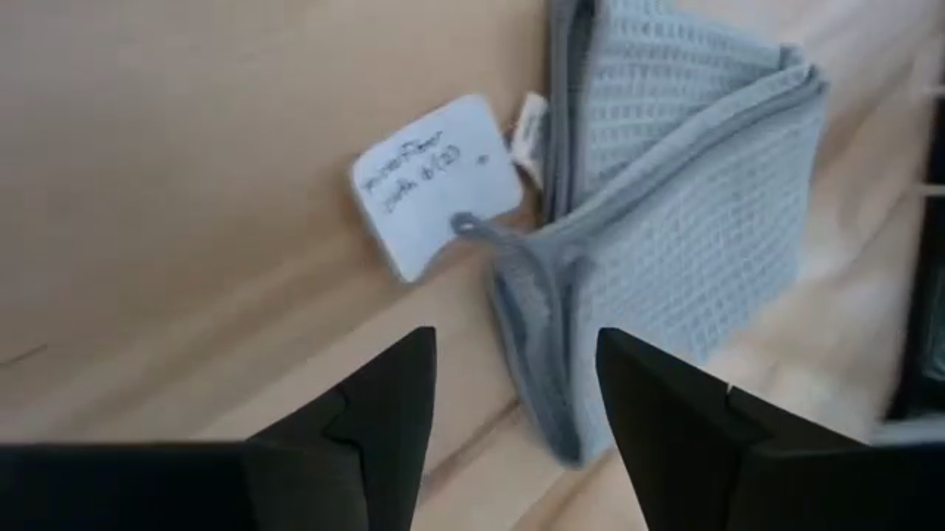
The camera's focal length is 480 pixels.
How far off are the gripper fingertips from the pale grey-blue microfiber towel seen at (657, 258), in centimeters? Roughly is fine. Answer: 10 centimeters
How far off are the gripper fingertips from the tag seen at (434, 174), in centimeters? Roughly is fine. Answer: 5 centimeters
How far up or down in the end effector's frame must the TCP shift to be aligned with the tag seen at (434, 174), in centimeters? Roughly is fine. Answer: 4 centimeters up
